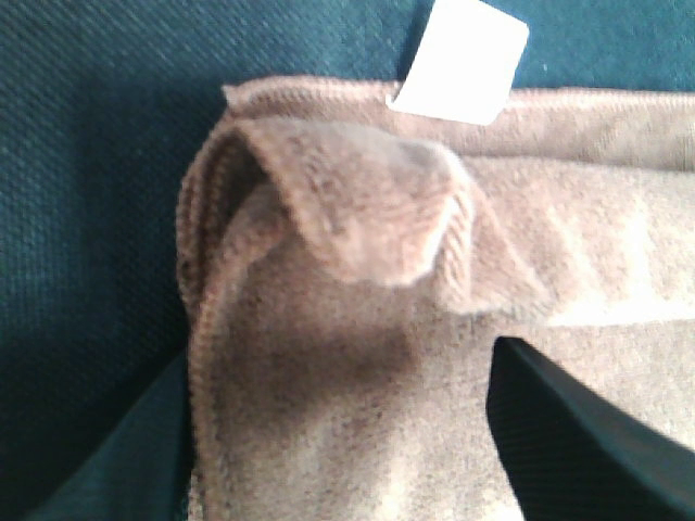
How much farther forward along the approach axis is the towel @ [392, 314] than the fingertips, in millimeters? 19
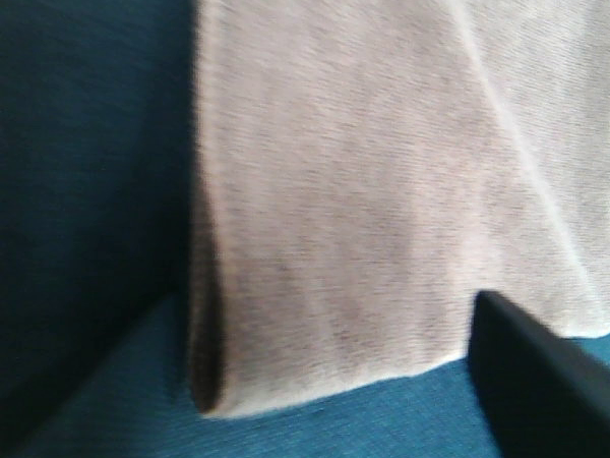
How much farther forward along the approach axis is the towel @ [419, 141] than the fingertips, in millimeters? 51
